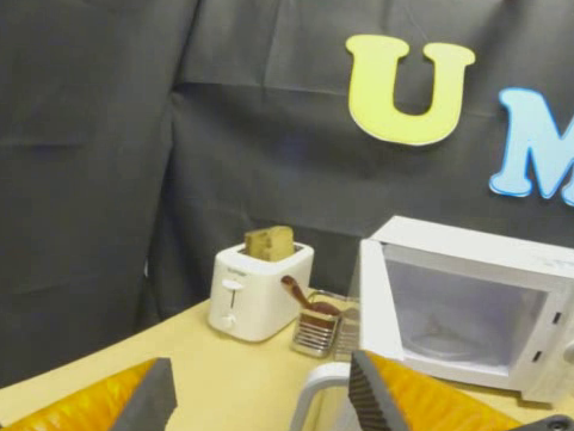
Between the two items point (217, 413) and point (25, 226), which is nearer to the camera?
point (217, 413)

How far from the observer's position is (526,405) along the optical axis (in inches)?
19.39

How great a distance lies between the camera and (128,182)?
98.3cm

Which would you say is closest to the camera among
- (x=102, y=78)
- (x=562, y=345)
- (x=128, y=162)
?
(x=562, y=345)

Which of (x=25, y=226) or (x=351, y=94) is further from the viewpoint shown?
(x=351, y=94)

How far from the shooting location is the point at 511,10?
0.842m

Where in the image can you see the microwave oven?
[487,314]

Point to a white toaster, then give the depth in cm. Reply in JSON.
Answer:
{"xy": [253, 290], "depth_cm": 67.1}

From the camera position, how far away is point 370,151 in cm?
100.7

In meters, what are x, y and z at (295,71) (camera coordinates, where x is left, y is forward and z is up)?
(-0.029, 1.047, 0.480)

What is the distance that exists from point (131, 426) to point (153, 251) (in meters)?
1.148

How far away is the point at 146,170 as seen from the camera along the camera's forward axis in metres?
1.041

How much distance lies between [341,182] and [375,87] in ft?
1.032

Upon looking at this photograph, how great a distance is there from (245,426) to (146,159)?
854mm

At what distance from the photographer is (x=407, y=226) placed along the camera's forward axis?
29.02 inches

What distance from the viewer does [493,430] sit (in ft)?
0.261

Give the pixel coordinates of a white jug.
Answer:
(320, 428)

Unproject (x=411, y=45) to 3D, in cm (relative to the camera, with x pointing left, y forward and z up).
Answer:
(-36.6, 95.6, 54.6)

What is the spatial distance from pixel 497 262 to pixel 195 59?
1.077 meters

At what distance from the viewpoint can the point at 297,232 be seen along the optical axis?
1078 mm
